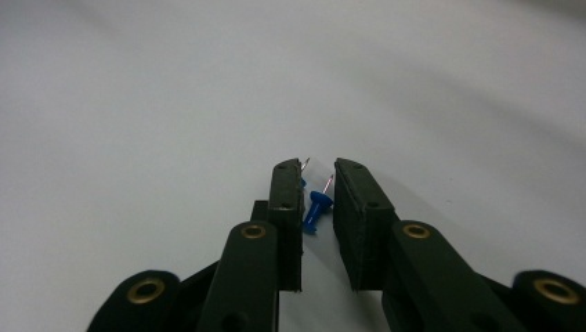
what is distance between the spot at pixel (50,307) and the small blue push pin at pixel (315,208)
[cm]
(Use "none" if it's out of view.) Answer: It's about 9.8 centimetres.
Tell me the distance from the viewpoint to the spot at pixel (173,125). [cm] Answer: It's 13.9 centimetres away.
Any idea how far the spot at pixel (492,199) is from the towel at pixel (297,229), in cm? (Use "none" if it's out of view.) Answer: none
